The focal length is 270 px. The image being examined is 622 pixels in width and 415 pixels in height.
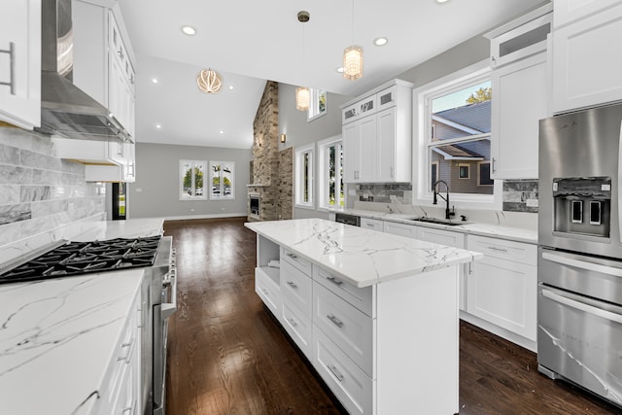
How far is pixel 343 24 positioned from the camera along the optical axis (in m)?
2.81

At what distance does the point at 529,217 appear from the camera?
250cm

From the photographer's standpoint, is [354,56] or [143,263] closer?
[143,263]

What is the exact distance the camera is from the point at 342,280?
130cm

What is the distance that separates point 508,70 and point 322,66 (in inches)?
86.0

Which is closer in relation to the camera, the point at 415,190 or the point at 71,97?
the point at 71,97

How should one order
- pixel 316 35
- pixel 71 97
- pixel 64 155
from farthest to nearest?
pixel 316 35
pixel 64 155
pixel 71 97

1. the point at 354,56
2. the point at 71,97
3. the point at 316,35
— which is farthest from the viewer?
the point at 316,35

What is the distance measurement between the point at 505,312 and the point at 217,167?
1048 centimetres

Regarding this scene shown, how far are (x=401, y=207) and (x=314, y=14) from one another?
8.54ft

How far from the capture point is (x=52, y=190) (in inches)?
69.6

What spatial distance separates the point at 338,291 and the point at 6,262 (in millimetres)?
1535

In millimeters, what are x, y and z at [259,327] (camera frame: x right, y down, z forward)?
(-465, 1069, 2453)

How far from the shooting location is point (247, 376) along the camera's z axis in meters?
1.81

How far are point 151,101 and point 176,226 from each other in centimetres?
383

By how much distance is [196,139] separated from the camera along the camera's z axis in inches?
392

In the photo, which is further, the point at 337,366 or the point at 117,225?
the point at 117,225

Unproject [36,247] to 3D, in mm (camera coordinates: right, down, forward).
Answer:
(-1513, 220, 1512)

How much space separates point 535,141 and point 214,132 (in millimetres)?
9366

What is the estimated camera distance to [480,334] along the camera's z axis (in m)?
2.32

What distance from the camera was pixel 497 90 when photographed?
8.09ft

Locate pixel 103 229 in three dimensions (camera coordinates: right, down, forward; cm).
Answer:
(-177, 19, 234)

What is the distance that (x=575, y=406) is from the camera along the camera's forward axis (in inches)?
61.1
